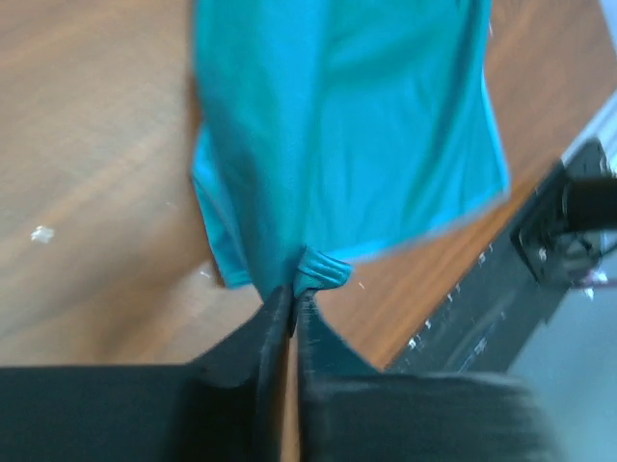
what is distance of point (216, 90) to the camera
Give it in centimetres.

The depth is 23.5 centimetres.

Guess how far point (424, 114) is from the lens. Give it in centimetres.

33.3 centimetres or so.

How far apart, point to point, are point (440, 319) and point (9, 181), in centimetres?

approx 32.1 centimetres

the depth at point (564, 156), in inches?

The depth is 17.1 inches.

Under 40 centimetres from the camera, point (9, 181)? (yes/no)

Yes

